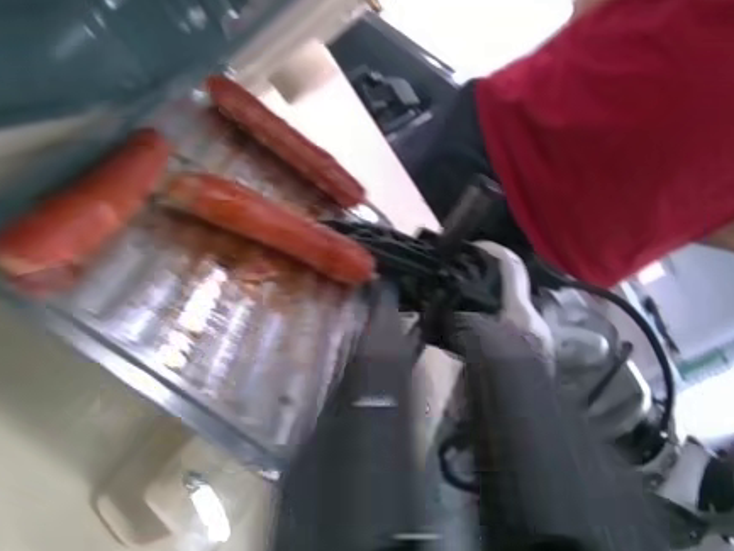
Need to know if pixel 102,53 is further from the camera than pixel 9,265. (yes/no) yes
How far does the camera sit from pixel 195,417? Use cm. No need to be exact. Don't use digits. twenty centimetres
What is the depth value of pixel 660,416? Use cm. No need to be exact. Don't use digits. forty-one centimetres
